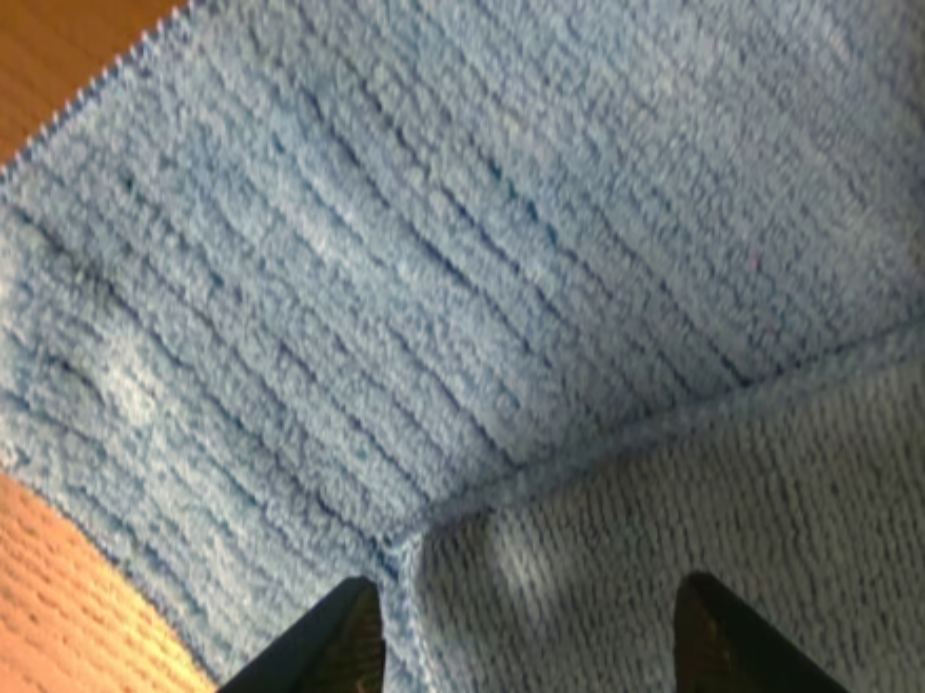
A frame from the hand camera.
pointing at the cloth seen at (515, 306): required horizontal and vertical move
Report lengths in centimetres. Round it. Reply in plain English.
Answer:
The horizontal and vertical correction to target the cloth seen at (515, 306) is 0 cm left and 4 cm up.
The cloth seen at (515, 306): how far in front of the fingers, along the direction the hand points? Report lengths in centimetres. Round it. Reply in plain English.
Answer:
The gripper's remaining advance to be level with the cloth seen at (515, 306) is 3 cm.
